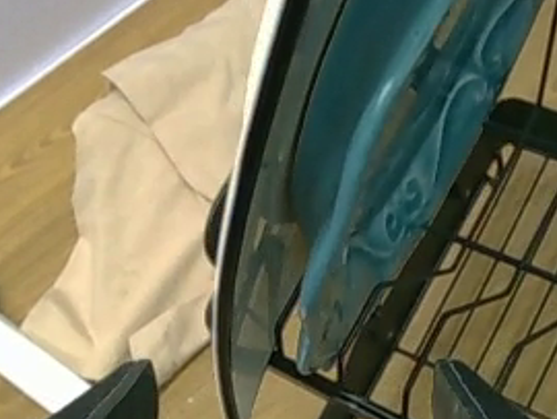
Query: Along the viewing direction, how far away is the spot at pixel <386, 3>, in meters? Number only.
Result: 0.139
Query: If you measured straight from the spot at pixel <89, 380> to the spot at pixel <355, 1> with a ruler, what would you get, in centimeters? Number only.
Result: 45.6
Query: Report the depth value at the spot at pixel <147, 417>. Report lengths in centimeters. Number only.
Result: 14.2
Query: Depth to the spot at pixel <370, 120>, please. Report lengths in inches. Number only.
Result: 6.0
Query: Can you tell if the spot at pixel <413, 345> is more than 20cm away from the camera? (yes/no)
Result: Yes.
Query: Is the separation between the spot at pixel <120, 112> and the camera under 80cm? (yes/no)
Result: Yes.
